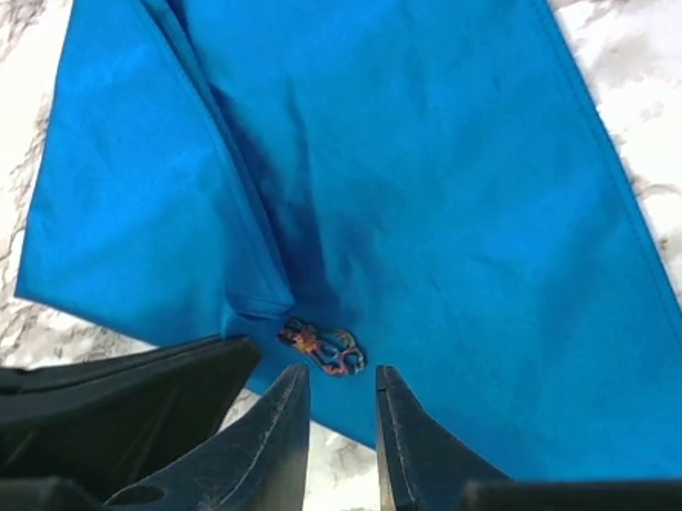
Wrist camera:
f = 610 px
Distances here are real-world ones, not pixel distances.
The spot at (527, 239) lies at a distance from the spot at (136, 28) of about 9.4 in.
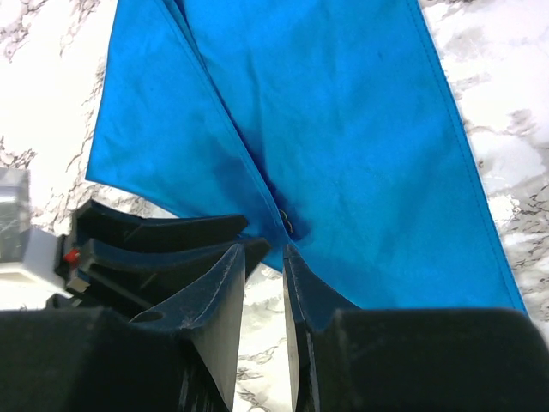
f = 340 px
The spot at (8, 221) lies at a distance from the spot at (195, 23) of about 8.4 in.
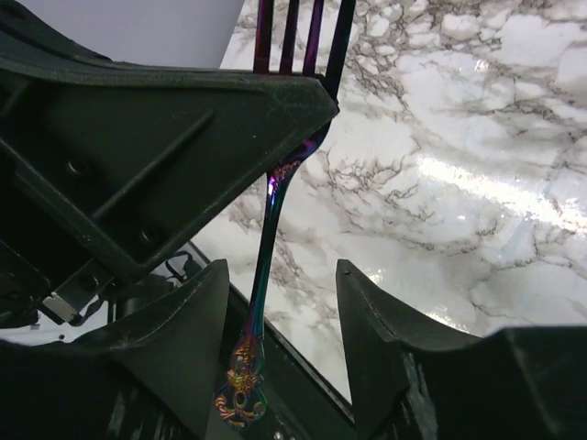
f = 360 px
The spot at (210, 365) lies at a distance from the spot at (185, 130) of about 2.9 in.
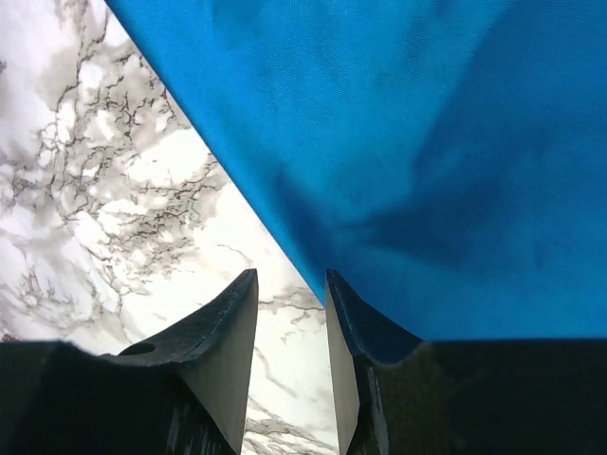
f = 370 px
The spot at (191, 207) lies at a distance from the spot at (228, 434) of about 5.5 in.
